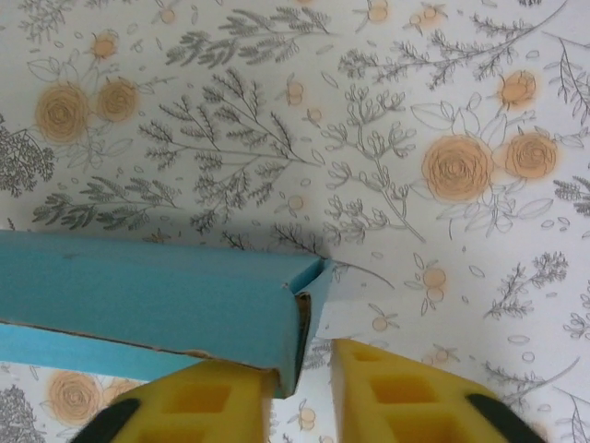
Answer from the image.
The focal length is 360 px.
Which is at a greater distance from the camera, the spot at pixel column 115, row 204 or the spot at pixel column 507, row 43? Use a full sentence. Seen from the camera, of the spot at pixel column 115, row 204 and the spot at pixel column 507, row 43 the further one is the spot at pixel column 115, row 204.
Measure the spot at pixel column 227, row 159 to the spot at pixel column 268, row 156, straight line. Reply in plain English. Straight-line distance, the spot at pixel column 227, row 159 to the spot at pixel column 268, row 156: 2.7 centimeters.
Depth to the spot at pixel column 439, row 187, please. Use a full sentence. The spot at pixel column 439, row 187 has a depth from the camera of 21.2 centimeters.
What's the camera depth reading for the spot at pixel column 487, row 221? Use a full sentence. Relative to the camera, the spot at pixel column 487, row 221 sits at a depth of 20.8 centimeters.
